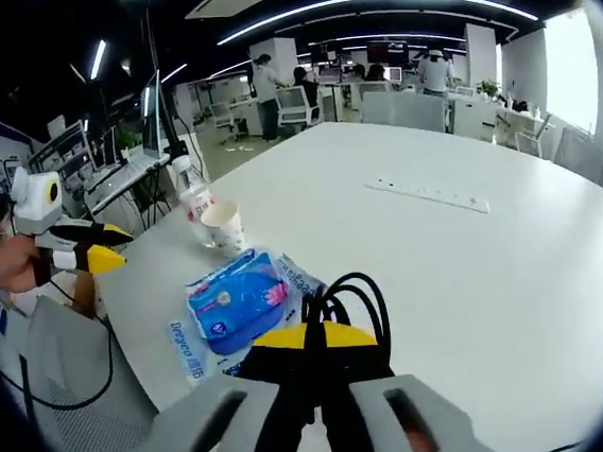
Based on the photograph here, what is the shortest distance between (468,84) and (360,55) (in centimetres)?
262.2

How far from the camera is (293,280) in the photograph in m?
0.29

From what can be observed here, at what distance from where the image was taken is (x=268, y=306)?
0.27m

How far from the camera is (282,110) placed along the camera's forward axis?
282.1 cm

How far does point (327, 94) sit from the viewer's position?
3.39 meters

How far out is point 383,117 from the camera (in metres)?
1.00

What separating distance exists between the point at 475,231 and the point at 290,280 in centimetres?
33.5

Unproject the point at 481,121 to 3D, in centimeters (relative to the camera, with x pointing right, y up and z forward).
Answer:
(243.6, 142.3, 205.8)

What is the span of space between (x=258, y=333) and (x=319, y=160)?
0.54 m

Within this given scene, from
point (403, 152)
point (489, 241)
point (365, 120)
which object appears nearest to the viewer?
point (489, 241)

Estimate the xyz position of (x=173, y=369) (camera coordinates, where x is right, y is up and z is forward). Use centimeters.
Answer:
(-17.1, -19.0, 21.4)

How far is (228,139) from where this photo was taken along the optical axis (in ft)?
14.50

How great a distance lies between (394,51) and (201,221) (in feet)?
11.36

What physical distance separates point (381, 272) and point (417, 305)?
74 millimetres

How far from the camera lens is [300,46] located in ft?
11.79

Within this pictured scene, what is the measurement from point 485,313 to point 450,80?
109.17 inches

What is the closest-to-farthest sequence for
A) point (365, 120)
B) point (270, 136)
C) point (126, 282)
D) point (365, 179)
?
point (126, 282) → point (365, 179) → point (365, 120) → point (270, 136)

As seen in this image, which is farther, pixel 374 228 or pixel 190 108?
pixel 190 108

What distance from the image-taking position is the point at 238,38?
3605 mm

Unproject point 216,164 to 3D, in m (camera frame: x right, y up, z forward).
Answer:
(-1.353, 0.956, 3.267)

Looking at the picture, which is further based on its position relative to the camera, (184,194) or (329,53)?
(329,53)

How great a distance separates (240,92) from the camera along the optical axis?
435.7 centimetres

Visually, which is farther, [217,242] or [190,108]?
[190,108]
